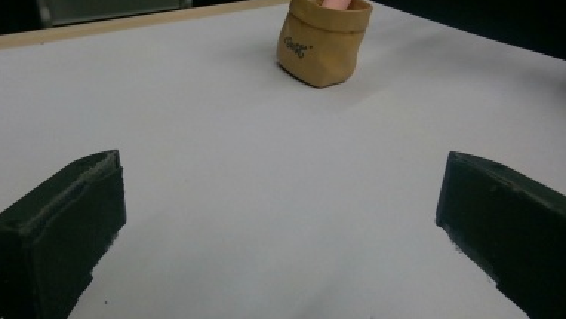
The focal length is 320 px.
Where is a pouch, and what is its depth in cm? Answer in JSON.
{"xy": [322, 36], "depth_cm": 29.3}
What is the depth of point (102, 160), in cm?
7.7
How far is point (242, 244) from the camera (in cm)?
17.6
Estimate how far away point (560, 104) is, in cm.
36.7
